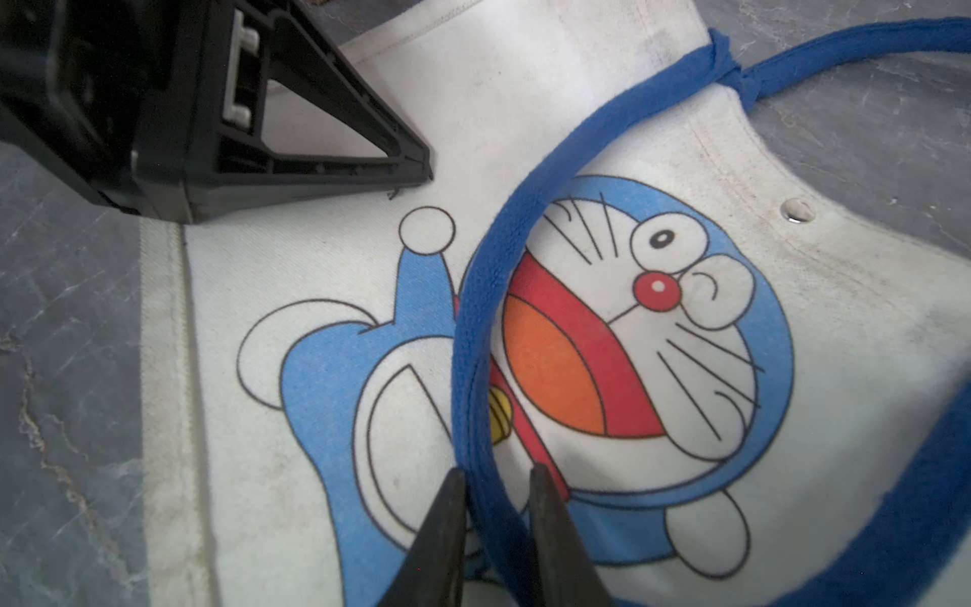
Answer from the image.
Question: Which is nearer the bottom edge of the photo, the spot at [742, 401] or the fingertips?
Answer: the fingertips

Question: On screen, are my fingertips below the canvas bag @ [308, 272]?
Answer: yes

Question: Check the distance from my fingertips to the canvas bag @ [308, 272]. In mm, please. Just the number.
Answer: 99

